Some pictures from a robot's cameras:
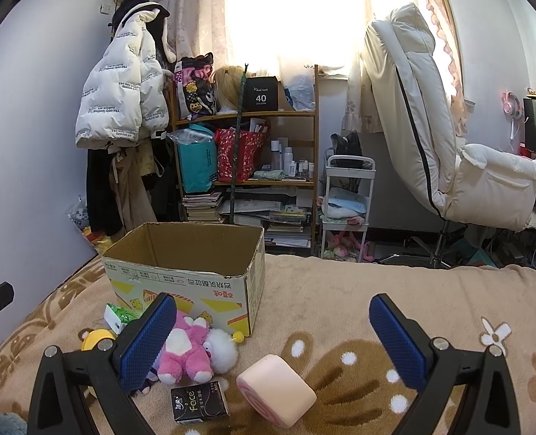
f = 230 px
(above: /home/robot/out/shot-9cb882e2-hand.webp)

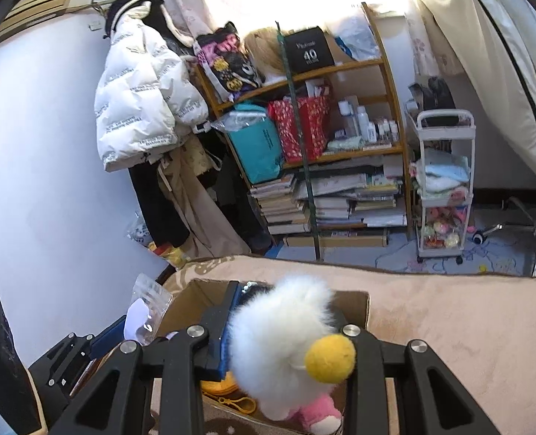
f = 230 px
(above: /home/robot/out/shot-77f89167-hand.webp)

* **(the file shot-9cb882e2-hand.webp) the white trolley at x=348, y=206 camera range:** 923 millimeters
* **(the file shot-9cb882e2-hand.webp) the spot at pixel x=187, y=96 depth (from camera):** 911 millimeters
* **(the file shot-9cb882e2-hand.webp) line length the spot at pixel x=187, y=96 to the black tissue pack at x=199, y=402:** 1099 millimeters
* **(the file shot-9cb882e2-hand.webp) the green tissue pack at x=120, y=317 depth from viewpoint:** 239 millimeters
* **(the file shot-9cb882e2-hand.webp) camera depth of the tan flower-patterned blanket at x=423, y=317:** 299 millimeters
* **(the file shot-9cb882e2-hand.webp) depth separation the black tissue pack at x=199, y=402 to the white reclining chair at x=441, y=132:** 309 millimeters
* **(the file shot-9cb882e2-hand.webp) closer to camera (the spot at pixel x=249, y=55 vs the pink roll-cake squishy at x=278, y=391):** the pink roll-cake squishy at x=278, y=391
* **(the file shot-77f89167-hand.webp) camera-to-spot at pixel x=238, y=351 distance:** 73 millimeters
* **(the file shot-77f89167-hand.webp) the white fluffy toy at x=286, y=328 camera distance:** 69 millimeters
